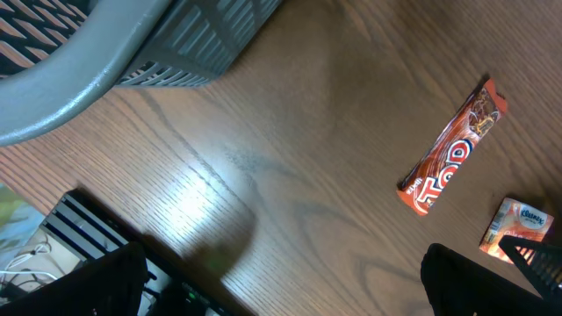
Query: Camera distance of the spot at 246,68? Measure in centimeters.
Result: 35.9 cm
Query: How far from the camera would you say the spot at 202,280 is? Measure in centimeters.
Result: 39.3 cm
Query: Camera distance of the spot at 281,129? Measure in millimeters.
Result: 368 mm
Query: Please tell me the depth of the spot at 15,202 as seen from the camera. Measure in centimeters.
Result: 38.1 cm
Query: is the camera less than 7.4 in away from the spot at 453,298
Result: Yes
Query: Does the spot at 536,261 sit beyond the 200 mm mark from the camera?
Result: Yes
